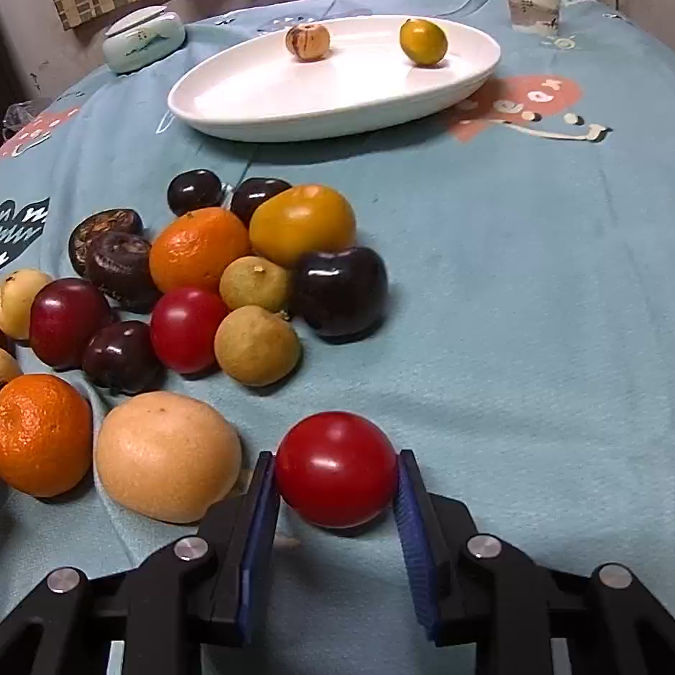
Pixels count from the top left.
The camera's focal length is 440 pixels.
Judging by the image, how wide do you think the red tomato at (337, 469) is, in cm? 3.1 centimeters
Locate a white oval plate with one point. (272, 106)
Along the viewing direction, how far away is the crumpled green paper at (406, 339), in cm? Crumpled green paper not visible
